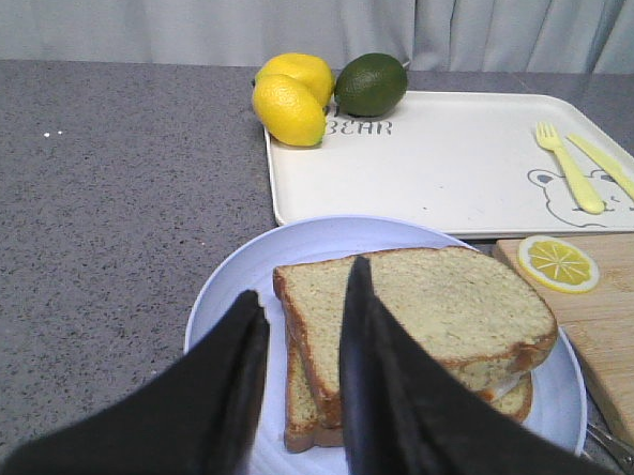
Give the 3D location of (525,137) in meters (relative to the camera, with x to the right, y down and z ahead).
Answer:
(0.231, -0.111, 0.581)

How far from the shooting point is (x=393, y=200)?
0.46 metres

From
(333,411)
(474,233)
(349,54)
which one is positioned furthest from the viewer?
(349,54)

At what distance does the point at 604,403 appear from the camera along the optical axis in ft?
1.01

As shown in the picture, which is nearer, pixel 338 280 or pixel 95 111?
pixel 338 280

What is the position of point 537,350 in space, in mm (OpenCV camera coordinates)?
(108, 55, 264)

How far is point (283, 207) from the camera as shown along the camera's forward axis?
0.44 meters

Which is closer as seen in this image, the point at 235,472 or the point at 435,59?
the point at 235,472

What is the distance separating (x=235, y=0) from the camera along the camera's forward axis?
0.62 meters

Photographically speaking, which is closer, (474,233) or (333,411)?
(333,411)

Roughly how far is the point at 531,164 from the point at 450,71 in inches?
9.89

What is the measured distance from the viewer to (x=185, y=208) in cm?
43.2

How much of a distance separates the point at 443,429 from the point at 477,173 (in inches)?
18.59

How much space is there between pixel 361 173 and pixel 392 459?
426 millimetres

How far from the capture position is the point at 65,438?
62mm

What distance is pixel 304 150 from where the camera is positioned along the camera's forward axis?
0.52m

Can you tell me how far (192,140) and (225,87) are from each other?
0.13m

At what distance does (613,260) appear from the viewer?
403 mm

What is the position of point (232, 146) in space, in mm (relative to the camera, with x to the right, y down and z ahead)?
(-83, -91, 515)

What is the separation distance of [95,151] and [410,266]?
0.33m

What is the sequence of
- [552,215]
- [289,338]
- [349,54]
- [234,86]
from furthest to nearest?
[349,54], [234,86], [552,215], [289,338]

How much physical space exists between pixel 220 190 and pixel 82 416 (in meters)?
0.22

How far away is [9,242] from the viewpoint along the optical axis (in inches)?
15.06
